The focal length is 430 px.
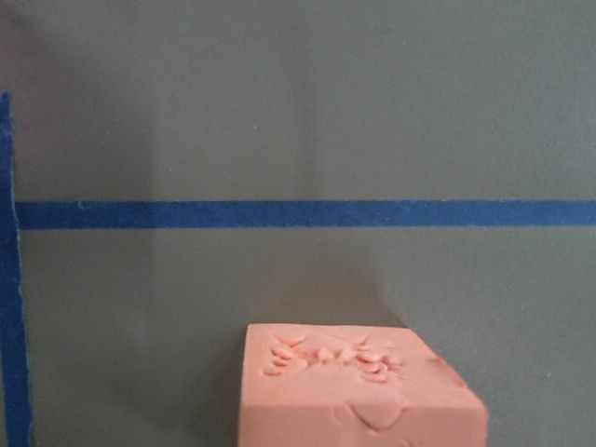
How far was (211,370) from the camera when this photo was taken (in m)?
0.16

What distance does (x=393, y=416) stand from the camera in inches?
4.13

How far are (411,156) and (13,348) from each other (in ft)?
0.52

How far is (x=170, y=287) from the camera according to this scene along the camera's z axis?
0.509 ft

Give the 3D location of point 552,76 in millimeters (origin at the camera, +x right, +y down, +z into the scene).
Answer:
(94, -55, 159)

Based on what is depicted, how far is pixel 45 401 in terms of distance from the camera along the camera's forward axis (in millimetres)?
155

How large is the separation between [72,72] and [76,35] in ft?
0.04

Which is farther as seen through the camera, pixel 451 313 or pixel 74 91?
pixel 451 313

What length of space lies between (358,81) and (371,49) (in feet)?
0.04

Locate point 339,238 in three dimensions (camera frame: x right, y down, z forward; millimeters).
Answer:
(15, 5, 159)

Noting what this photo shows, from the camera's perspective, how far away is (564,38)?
0.519 ft

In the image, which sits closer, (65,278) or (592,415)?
(65,278)

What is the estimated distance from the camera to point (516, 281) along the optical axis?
0.17m

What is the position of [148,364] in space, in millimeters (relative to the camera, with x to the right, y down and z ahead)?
(-54, 50, 157)

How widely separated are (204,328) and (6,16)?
0.406ft

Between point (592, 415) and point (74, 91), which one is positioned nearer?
point (74, 91)

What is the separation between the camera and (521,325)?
0.17 m

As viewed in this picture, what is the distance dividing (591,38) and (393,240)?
10.5 centimetres

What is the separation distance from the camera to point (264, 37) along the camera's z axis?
0.15 m

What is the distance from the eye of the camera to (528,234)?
6.50 inches

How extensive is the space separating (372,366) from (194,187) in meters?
0.08
